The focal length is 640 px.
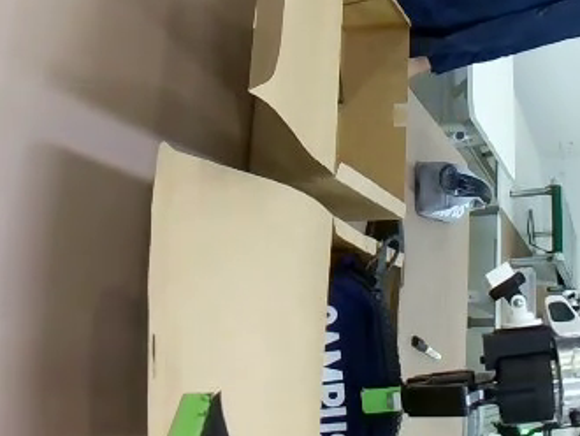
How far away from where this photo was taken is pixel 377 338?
581mm

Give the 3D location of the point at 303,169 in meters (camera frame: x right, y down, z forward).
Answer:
(0.011, -0.041, 0.539)

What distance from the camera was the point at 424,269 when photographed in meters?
0.983

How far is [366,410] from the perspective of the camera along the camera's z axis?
570mm

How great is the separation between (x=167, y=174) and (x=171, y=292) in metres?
0.065

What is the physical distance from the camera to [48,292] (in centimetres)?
36.7

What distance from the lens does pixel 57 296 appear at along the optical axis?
0.372 m

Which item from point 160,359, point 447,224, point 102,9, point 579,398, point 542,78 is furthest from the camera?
point 542,78

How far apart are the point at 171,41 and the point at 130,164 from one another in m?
0.108

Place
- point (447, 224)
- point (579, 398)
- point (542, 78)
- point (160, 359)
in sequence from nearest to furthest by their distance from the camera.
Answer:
point (160, 359)
point (579, 398)
point (447, 224)
point (542, 78)

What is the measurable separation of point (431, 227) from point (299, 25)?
2.205ft

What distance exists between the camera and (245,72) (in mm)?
566

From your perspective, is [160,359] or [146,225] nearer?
[160,359]

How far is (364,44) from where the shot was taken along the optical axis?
29.05 inches

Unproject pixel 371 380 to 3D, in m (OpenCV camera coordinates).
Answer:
(0.075, 0.153, 0.581)

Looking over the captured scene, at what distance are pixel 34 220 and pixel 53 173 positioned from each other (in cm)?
3.3

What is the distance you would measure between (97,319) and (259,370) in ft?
0.362

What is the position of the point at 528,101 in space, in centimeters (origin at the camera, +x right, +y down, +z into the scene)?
(135.3, -68.2, 344.2)

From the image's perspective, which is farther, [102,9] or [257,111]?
[257,111]

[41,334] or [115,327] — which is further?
[115,327]

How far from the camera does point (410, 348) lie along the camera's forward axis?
35.96 inches

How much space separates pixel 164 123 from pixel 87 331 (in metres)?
0.165

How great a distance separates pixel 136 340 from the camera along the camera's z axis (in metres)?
0.430
